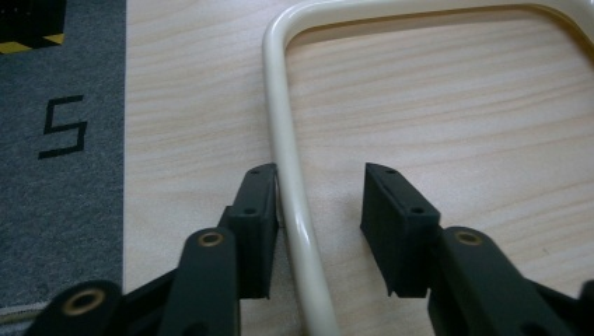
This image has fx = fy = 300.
1. In this picture, how far from the camera is the spot at (324, 32) in cm? No need to be exact.
15
2. Quick one: how much further out is the spot at (77, 192) than the spot at (317, 102) in cm? No need to be exact.
64
3. Guess how far the spot at (184, 35) is from the lens. [cm] No need to be exact.
15
4. Could you tell me how far apart the spot at (77, 192) and the spot at (317, 102) really are in cm? No need to be exact.
87
5. Tell me the distance between the spot at (289, 179) and the spot at (262, 98). [cm] No need to be exact.
5
6. Determine whether the spot at (262, 98) is positioned farther from the camera than the spot at (289, 179).
Yes
7. In the actual world, the spot at (247, 220) is how far from the spot at (184, 35) in cm? No need to be exact.
12
8. Find out if the spot at (247, 220) is farther than 10 centimetres from the camera
No
